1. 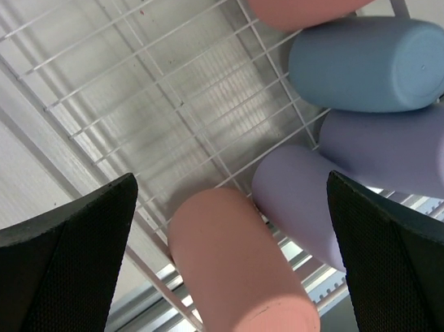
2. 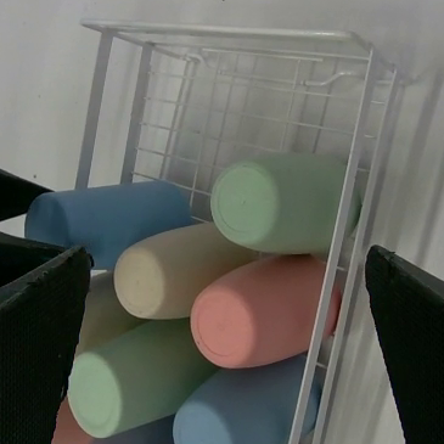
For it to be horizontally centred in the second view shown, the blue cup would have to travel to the right.
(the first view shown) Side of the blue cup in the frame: right.
